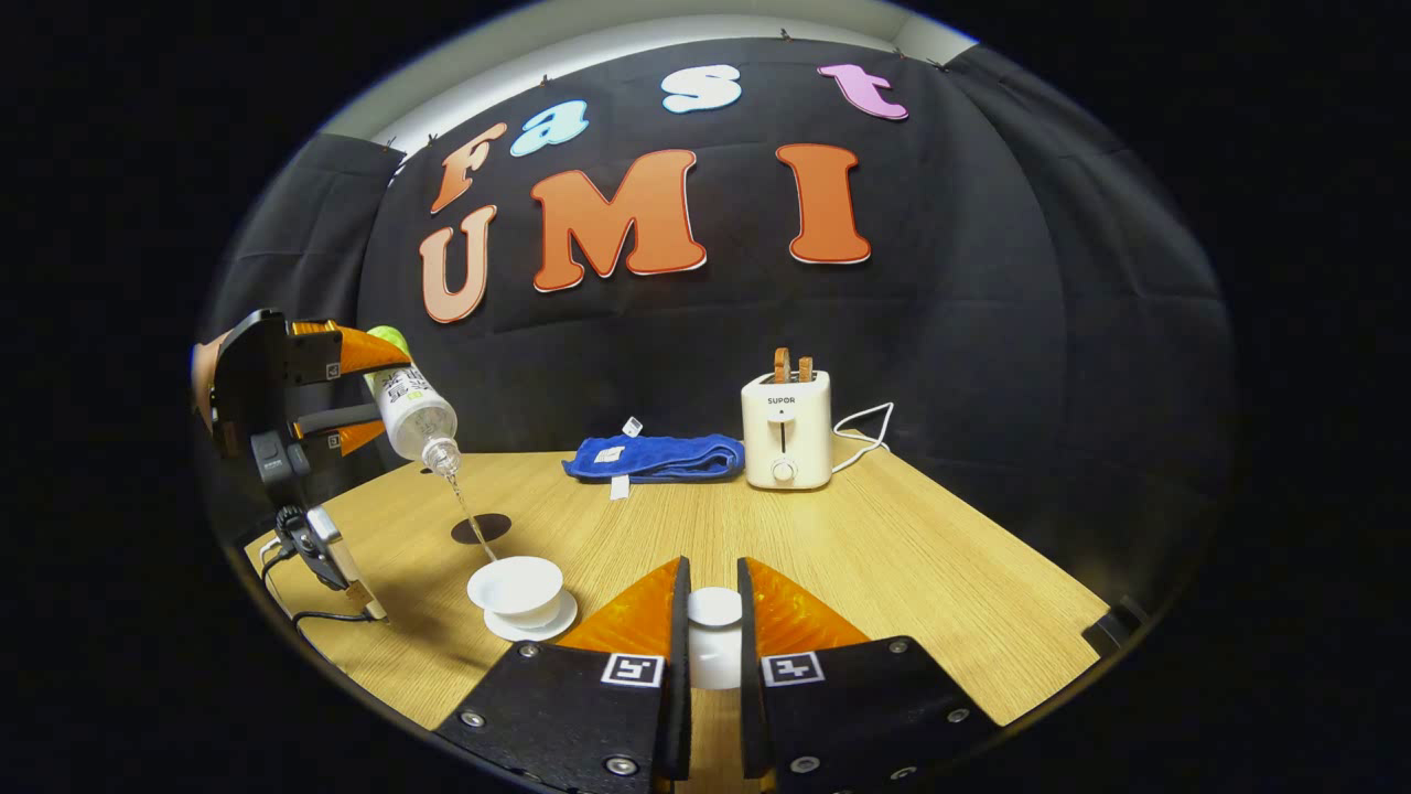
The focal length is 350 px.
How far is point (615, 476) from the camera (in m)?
0.572
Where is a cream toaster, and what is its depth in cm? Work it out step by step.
Pixel: (786, 430)
Opposite edges: (742, 421), (830, 418)
Size in the image = sqrt((830 - 742)^2 + (421 - 418)^2) = 88 px
Actual size ≈ 12.1 cm
Depth = focal length * actual size / size in the image = 350 * 12.1 / 88 = 48.1 cm
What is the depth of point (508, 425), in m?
0.757
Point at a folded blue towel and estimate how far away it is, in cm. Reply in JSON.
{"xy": [657, 455], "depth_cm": 59.7}
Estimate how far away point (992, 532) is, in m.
0.258
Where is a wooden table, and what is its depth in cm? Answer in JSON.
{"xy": [936, 575], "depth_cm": 22.7}
